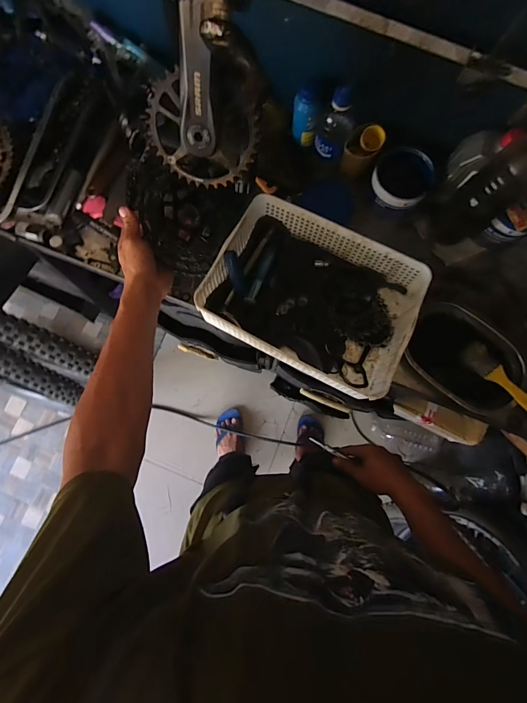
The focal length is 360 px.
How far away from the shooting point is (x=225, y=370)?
1469 millimetres

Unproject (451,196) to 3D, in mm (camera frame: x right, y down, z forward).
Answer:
(332, -276, 612)

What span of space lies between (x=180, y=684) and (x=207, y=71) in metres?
0.489

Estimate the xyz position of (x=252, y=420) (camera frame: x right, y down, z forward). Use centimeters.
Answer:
(-4.5, 26.2, 144.0)

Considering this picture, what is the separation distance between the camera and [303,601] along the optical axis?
0.844ft

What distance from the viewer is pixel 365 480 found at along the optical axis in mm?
650

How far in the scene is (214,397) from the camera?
1463 mm

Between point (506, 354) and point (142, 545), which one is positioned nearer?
point (142, 545)

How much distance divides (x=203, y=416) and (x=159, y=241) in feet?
3.251

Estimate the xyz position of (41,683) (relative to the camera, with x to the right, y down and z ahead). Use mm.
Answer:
(-108, 160, 189)

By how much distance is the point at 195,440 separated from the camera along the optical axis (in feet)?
4.728

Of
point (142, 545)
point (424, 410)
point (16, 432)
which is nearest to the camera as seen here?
point (142, 545)

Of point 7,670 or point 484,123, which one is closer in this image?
point 7,670

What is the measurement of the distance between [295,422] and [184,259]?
39.26 inches

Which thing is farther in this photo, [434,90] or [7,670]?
[434,90]

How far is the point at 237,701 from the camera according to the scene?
7.71 inches

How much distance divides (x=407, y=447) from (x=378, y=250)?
105.9 cm

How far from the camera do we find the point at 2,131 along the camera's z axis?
600 millimetres

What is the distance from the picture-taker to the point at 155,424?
1.425m

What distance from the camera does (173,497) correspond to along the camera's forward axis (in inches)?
55.41

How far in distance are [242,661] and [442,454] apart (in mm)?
1342

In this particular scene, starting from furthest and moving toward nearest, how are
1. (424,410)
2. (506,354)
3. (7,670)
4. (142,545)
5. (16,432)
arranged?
(16,432) > (424,410) > (506,354) > (142,545) > (7,670)

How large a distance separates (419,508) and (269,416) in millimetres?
919
